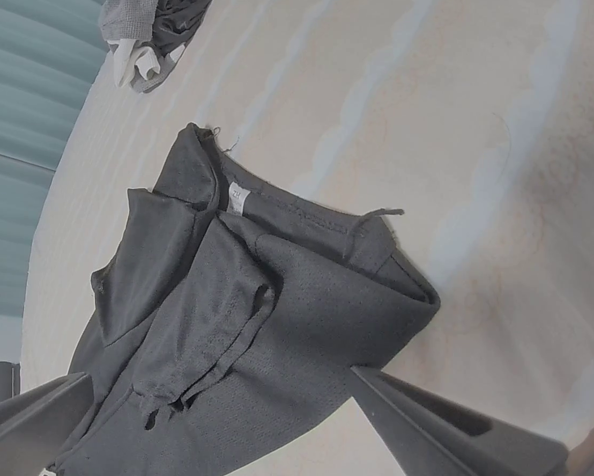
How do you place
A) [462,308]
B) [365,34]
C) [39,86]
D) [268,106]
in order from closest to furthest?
[462,308] → [365,34] → [268,106] → [39,86]

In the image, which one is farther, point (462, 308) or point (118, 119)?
point (118, 119)

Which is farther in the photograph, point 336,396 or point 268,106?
point 268,106

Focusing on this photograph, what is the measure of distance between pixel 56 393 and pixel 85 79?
65.82 inches

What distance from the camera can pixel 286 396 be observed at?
0.390 ft

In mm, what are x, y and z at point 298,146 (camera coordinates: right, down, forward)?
(2, -52, 160)

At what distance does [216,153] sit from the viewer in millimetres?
197

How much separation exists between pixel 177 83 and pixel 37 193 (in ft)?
5.654

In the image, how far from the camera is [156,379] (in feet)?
0.526

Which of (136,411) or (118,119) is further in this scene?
(118,119)

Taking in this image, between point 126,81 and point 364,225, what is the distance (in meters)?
0.394

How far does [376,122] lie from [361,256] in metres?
0.067

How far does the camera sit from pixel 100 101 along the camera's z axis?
611 millimetres

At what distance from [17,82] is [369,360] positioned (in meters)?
1.764

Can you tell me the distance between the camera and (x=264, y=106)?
0.608 feet

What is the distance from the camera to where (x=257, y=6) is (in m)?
0.223

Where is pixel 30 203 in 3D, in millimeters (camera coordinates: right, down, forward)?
(-1655, -231, 1216)

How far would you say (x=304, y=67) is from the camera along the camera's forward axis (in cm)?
17.0

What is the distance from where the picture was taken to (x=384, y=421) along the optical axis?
0.245 ft

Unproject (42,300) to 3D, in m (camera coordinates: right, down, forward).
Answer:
(-0.733, 0.194, 0.577)

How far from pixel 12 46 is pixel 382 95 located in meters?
1.689

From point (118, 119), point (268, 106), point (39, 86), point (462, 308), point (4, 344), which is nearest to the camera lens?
point (462, 308)

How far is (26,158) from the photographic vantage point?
1053 millimetres
